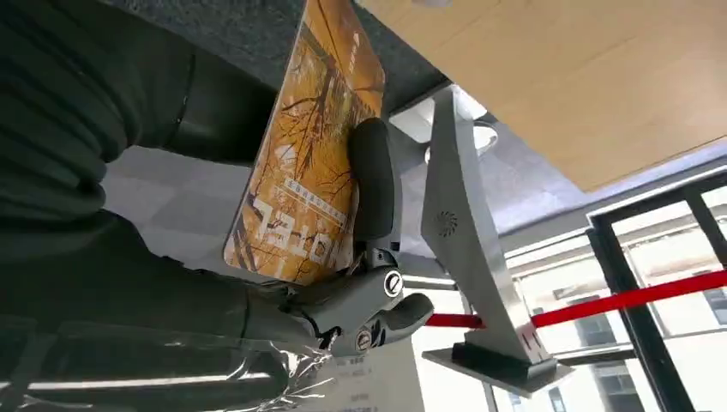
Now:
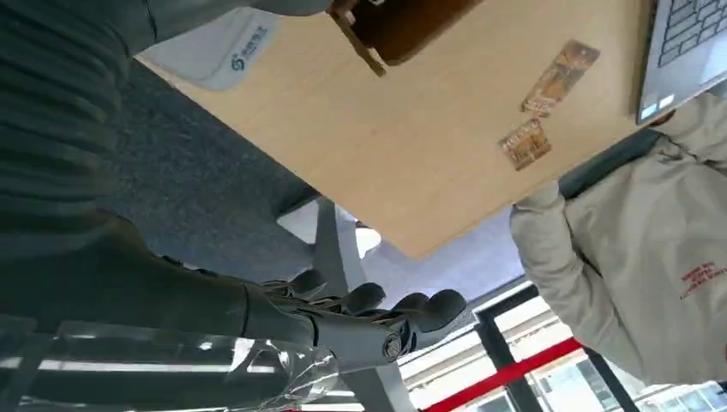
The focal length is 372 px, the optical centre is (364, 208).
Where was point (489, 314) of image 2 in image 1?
[607, 219]
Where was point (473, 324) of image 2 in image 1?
[585, 228]
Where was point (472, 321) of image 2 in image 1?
[584, 226]
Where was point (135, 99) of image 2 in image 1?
out of view
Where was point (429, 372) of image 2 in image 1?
[528, 270]
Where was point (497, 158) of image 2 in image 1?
out of view
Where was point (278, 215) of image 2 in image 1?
[391, 112]
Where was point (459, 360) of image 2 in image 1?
[564, 261]
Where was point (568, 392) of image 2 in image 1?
[691, 308]
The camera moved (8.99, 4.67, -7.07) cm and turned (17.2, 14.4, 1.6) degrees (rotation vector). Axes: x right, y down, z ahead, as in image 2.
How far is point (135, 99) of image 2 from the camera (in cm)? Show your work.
Match in image 1: out of view, so can't triangulate
Depth ~ 102.9 cm
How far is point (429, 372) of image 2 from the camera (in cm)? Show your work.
Match in image 1: (528, 270)
Lens distortion: small
Without the rotation = (528, 270) rotated by (-17.2, -14.4, -1.6) degrees = (438, 381)
Disparity in x = 438 - 429 = 9 px, too small to triangulate
Depth ~ 388.4 cm
